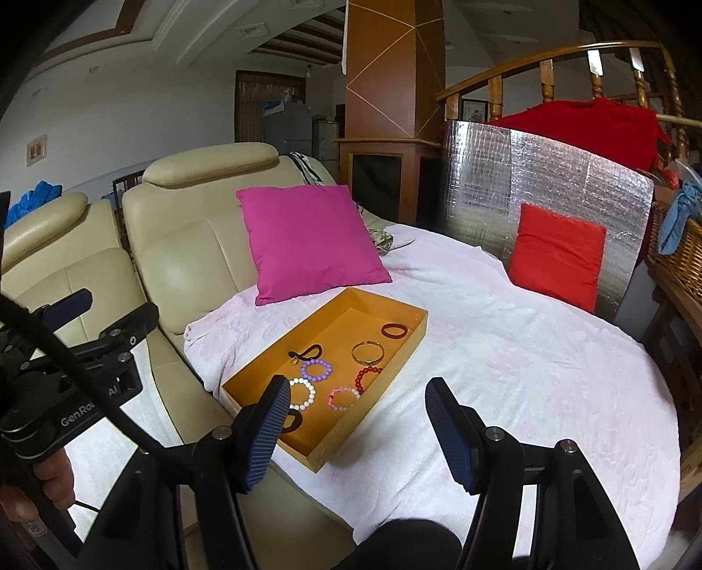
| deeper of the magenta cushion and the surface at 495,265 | The surface at 495,265 |
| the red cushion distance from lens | 81.4 centimeters |
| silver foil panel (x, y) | 549,176 |
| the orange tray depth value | 44.5 centimeters |
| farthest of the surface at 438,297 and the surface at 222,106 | The surface at 222,106 |
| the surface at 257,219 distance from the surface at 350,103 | 82.2 centimeters |
